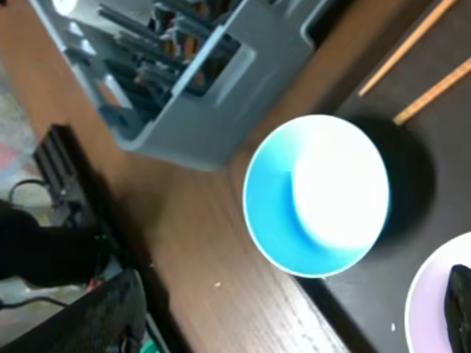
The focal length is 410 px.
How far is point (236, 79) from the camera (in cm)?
34.3
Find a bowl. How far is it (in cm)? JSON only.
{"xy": [317, 192], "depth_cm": 34.5}
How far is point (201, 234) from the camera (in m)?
0.409
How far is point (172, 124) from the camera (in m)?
0.334
